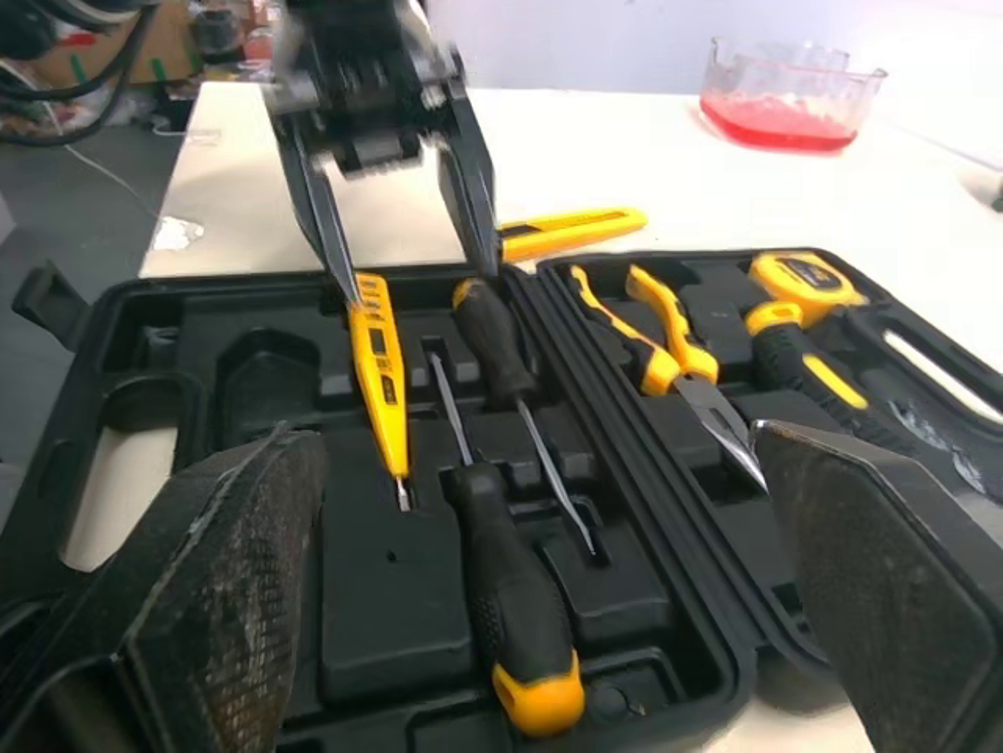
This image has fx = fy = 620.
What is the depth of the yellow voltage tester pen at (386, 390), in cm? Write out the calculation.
True size ≈ 1.6 cm
Opposite edges: (364, 395), (405, 387)
Apparent size = √((405 - 364)² + (395 - 387)²) = 42 px
Depth = focal length × true size / apparent size = 620 × 1.6 / 42 = 23.6 cm
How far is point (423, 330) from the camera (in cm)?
27.3
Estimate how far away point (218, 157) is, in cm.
46.0
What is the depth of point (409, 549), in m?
0.18
